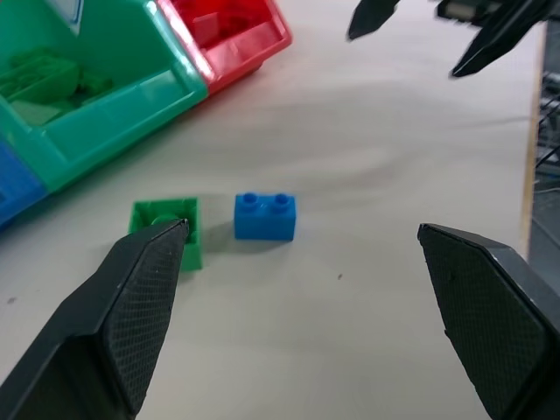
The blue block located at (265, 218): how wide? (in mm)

30 millimeters.

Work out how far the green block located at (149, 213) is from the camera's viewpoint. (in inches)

6.6 inches.

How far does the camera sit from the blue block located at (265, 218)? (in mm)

171 millimeters.

